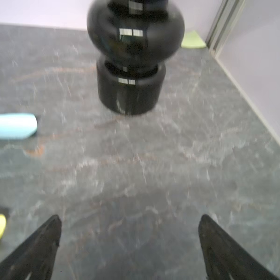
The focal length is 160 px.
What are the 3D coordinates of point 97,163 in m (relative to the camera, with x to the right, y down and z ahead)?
(-0.046, 0.023, 0.167)

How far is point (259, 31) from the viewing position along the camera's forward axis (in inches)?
11.84

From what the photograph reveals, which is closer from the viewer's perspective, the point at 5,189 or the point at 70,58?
the point at 5,189

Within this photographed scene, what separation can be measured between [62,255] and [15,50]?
32.0 cm

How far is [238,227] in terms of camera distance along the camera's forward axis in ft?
0.511

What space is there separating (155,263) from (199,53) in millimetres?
365

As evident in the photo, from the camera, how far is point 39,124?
0.181 metres

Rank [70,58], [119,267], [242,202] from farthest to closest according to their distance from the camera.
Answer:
[70,58] → [242,202] → [119,267]

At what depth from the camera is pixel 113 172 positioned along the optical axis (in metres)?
0.164

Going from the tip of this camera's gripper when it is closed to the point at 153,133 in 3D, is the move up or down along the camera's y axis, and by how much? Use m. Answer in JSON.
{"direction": "up", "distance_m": 0.056}

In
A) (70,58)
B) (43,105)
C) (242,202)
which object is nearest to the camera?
(242,202)

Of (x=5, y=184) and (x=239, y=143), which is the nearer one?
(x=5, y=184)

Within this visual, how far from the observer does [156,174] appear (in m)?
0.171

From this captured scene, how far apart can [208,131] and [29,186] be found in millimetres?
219

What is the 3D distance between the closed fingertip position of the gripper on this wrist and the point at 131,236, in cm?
4.8

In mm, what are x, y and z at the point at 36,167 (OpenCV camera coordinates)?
(-106, 26, 153)

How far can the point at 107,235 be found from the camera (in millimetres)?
132

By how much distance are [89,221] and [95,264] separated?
29 millimetres

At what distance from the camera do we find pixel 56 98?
0.690 feet

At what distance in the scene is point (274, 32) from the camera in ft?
0.911

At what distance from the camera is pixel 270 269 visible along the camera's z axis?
0.141m

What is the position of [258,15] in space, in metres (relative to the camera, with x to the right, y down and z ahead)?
(0.219, -0.219, 0.305)

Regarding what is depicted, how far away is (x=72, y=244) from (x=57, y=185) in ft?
0.167

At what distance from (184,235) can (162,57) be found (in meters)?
0.156

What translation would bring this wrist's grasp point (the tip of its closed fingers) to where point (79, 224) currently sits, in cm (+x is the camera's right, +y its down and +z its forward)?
(-4.6, 1.9, 3.7)

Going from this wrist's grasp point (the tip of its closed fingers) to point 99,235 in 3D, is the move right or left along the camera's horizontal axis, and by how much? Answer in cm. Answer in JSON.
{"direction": "left", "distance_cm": 2.7}

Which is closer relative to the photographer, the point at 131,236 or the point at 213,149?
the point at 131,236
